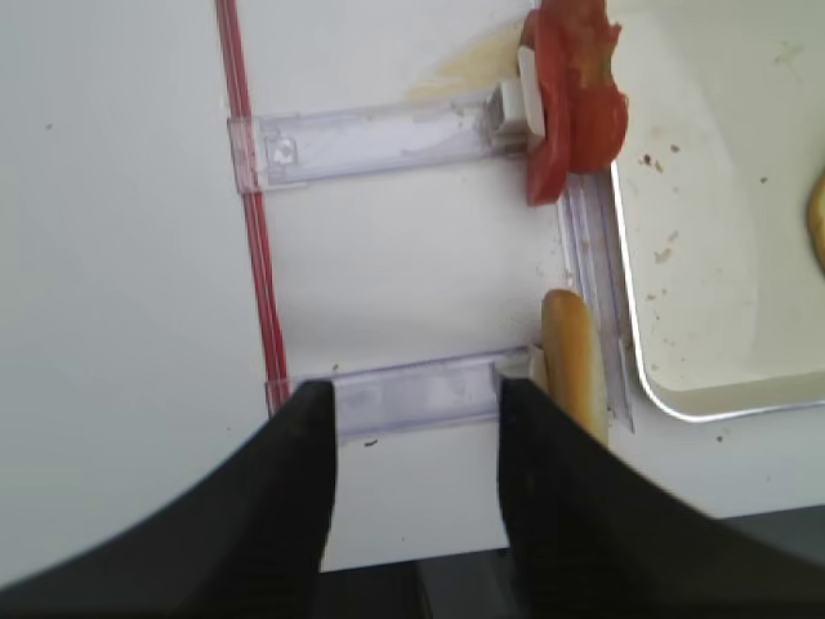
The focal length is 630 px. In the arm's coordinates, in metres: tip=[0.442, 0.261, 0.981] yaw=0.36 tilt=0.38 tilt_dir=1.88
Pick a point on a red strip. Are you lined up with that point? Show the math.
Red strip: pixel (271, 344)
Where the gripper would land: (404, 335)
Error right in the image ≈ -0.071 m
Error up in the image ≈ -0.004 m
Image right, in the arm's axes = (cos(yaw), sin(yaw)) = (cos(0.36), sin(0.36)) = (0.936, 0.352)
Image up, in the arm's axes = (-sin(yaw), cos(yaw)) = (-0.352, 0.936)
Move = error right × image right + error up × image up = -0.071 × (0.936, 0.352) + (-0.004) × (-0.352, 0.936) = (-0.065, -0.029) m
New position = tip + move = (0.442, 0.261) + (-0.065, -0.029) = (0.377, 0.232) m
Distance to move = √((-0.065)² + (-0.029)²) = 0.071 m
Lined up (within 0.02 m)? 0.071 ≥ 0.02, so no
